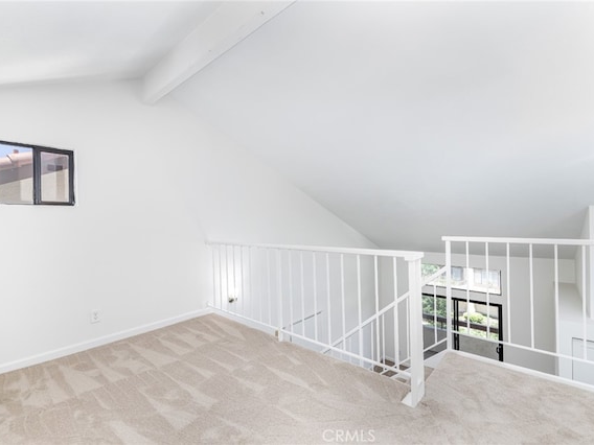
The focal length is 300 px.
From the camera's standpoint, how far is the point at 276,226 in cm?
453

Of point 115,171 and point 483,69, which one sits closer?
point 483,69

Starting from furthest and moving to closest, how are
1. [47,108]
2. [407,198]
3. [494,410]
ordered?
[407,198] > [47,108] > [494,410]

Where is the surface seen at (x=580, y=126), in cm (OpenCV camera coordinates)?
(229, -77, 243)

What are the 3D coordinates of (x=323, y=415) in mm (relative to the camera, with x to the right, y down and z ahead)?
(147, 1068, 1661)

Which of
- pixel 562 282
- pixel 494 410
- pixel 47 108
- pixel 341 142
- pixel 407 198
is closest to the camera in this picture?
pixel 494 410

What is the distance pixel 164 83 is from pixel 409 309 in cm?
266

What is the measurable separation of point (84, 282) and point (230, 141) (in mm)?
2263

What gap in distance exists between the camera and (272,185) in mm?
4471

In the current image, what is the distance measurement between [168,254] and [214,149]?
1.39 m

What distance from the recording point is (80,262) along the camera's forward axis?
264cm

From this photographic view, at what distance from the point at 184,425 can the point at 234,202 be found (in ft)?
8.87

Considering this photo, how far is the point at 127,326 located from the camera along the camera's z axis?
2933 mm

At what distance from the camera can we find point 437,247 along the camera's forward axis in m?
5.63

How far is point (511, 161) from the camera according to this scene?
3.00m

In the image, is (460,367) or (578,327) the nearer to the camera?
(460,367)

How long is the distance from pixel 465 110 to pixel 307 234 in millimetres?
3043

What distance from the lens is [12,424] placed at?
5.55 ft

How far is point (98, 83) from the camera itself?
9.04ft

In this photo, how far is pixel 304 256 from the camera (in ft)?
16.5

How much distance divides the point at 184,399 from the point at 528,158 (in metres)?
3.56

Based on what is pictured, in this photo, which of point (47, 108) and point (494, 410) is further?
point (47, 108)

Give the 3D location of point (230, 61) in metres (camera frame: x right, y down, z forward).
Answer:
(-0.58, -1.40, 2.60)
